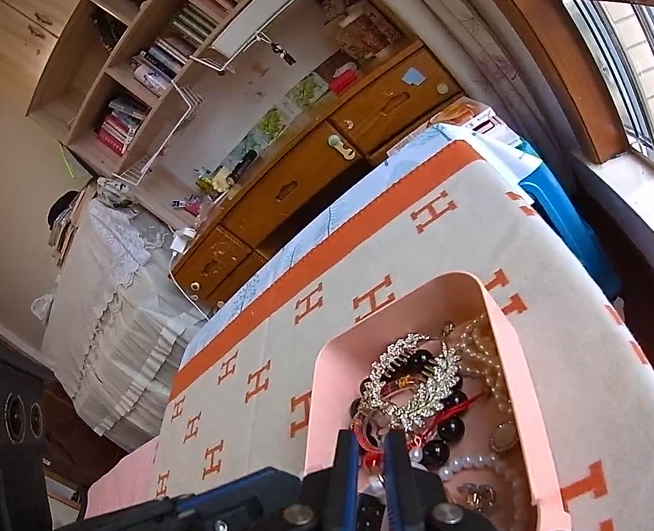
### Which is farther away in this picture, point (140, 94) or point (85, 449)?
point (85, 449)

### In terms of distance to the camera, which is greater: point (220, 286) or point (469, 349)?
point (220, 286)

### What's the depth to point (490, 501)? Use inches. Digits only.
5.3

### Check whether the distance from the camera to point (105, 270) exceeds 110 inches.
no

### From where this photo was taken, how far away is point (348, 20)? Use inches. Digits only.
38.6

